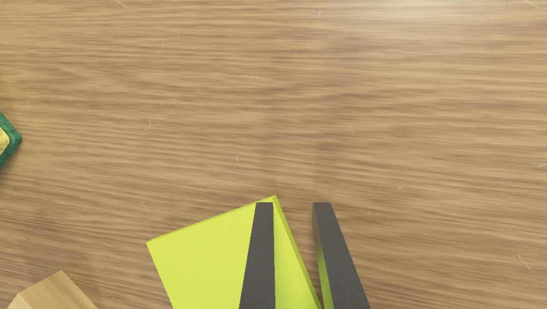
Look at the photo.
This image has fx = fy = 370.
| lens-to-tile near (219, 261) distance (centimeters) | 17.0 |
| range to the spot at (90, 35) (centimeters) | 17.7 |
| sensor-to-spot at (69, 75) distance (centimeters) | 18.3 |
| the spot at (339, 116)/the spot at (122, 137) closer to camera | spot at (339, 116) |
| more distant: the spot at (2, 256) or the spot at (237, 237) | spot at (2, 256) |
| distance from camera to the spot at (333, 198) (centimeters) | 15.8 |
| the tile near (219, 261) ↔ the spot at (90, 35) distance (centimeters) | 12.3 |
